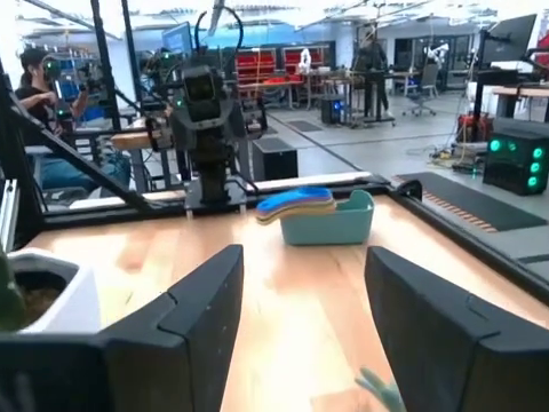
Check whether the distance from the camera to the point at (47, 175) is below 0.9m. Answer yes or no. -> No
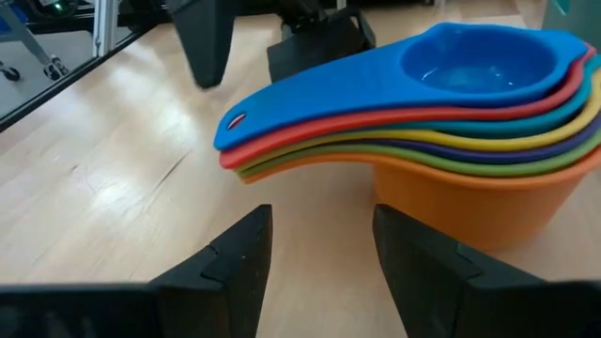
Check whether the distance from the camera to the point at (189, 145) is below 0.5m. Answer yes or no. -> Yes
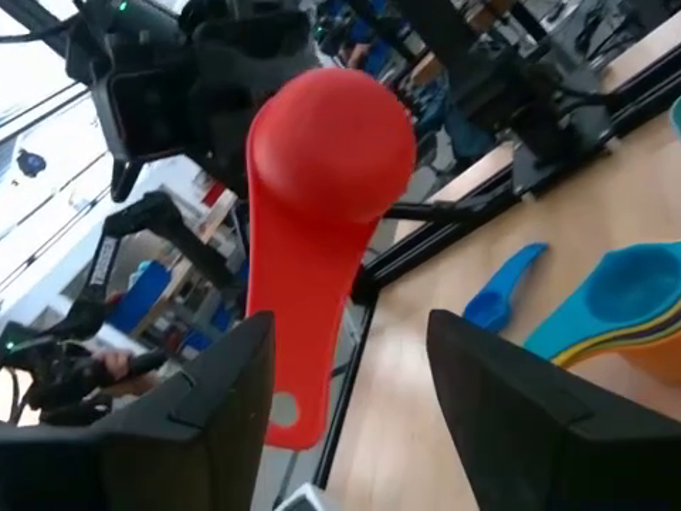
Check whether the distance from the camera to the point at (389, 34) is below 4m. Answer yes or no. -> Yes
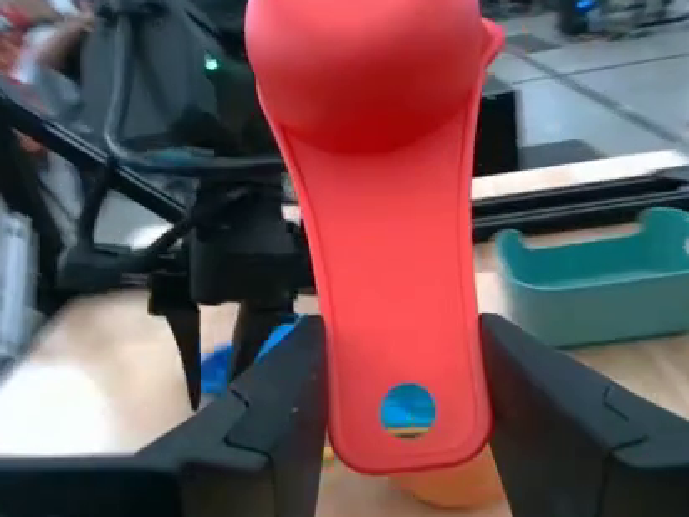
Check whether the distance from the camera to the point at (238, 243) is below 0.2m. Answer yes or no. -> No
